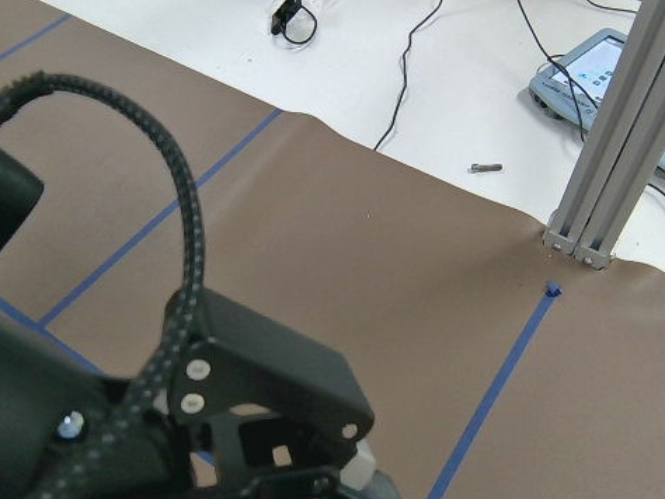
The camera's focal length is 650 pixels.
### Say the depth of the point at (x=222, y=70).
105.8 centimeters

### Say the depth of the aluminium post at (x=626, y=140).
55.4 centimeters

### Say the depth of the point at (x=314, y=44).
109.7 centimeters

### Say the depth of the point at (x=629, y=45).
50.0 centimeters

